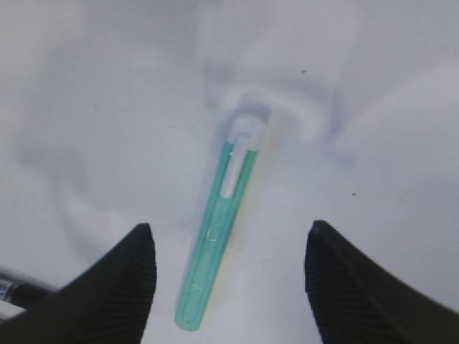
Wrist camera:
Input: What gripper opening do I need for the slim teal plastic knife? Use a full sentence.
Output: For the slim teal plastic knife, the width is 1.4 cm.
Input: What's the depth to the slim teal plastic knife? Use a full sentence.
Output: The slim teal plastic knife has a depth from the camera of 14.8 cm.
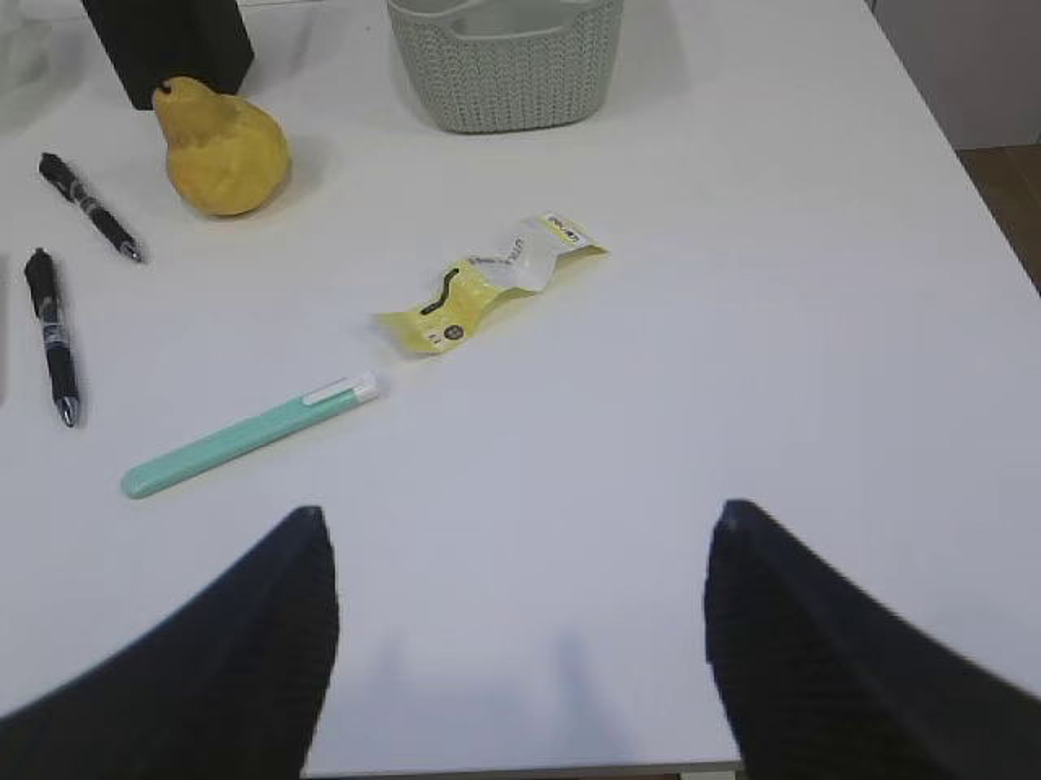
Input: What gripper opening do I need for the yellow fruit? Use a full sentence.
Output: For the yellow fruit, the width is 6.7 cm.
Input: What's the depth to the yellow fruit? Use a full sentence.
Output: The yellow fruit has a depth from the camera of 47.1 cm.
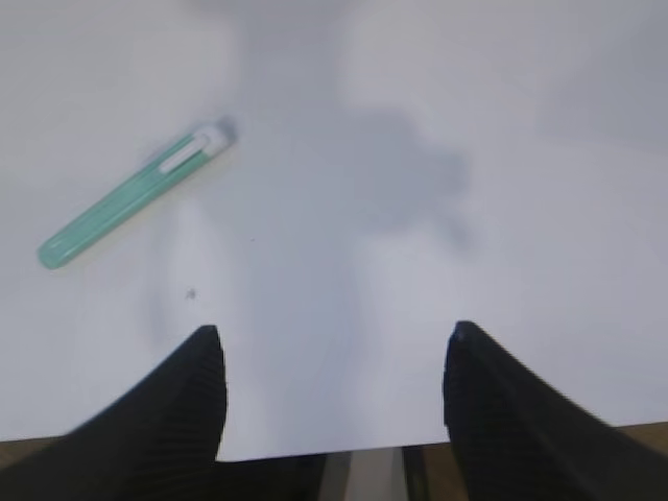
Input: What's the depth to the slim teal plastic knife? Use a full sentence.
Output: The slim teal plastic knife has a depth from the camera of 26.0 cm.
